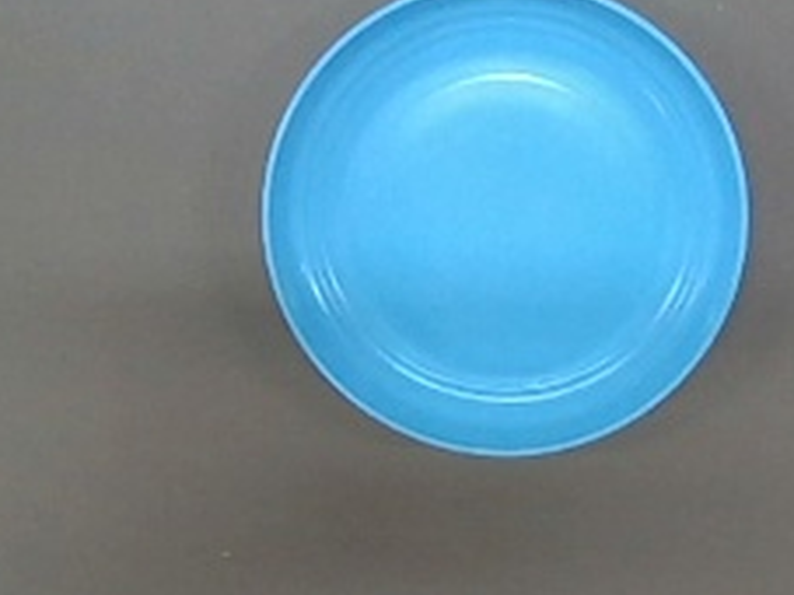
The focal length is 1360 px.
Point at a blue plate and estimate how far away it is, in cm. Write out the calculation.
Position in the image: (508, 215)
Opposite edges: (288, 107), (723, 325)
Apparent span = sqrt((723 - 288)^2 + (325 - 107)^2) = 487 px
Physical span ≈ 19.8 cm
Distance from the camera = focal length * physical span / apparent span = 1360 * 19.8 / 487 = 55.3 cm
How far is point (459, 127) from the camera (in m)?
0.560
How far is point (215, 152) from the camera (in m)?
0.572
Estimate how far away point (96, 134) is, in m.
0.570
